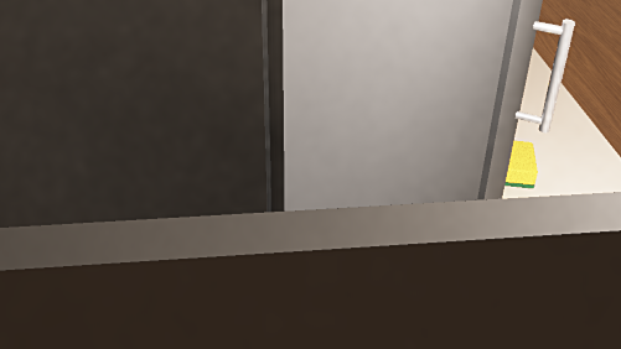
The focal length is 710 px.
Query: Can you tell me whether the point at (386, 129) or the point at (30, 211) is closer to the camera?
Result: The point at (386, 129).
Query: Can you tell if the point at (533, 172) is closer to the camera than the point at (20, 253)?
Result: No.
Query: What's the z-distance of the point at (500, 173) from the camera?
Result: 73 cm.
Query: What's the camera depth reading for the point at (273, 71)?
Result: 32 cm.
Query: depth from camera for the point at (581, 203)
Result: 25 cm.
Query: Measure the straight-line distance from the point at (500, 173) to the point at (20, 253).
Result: 58 cm.
